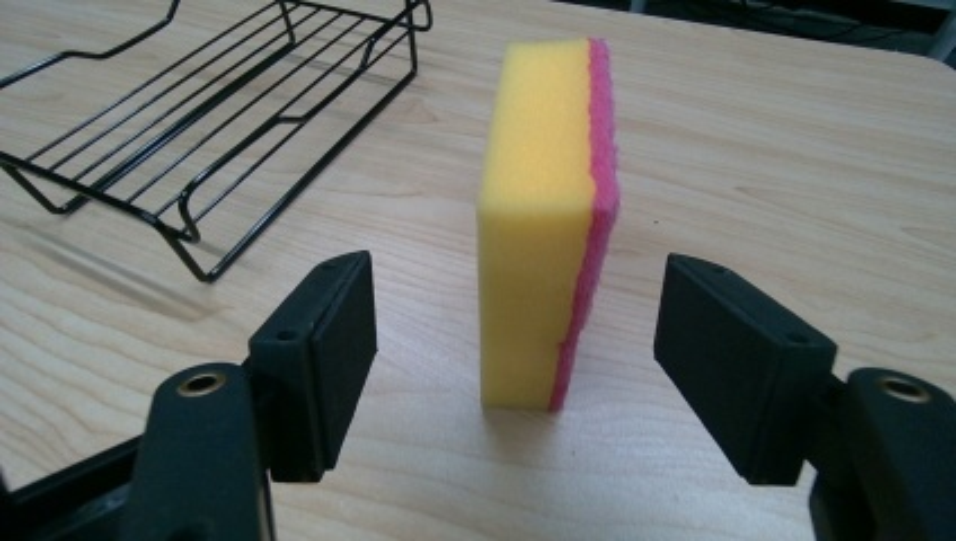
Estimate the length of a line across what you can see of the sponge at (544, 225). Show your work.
True size: about 3.1 cm
Endpoints: (479, 225), (612, 225)
Apparent size = 612 - 479 = 133 px
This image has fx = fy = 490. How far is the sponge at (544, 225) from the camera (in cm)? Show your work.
Distance = focal length * true size / apparent size = 490 * 3.1 / 133 = 11.4 cm
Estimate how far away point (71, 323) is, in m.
0.219
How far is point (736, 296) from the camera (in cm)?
8.2
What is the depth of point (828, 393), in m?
0.070
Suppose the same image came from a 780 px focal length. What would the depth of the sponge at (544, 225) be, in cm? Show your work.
Distance = focal length * true size / apparent size = 780 * 3.1 / 133 = 18.2 cm
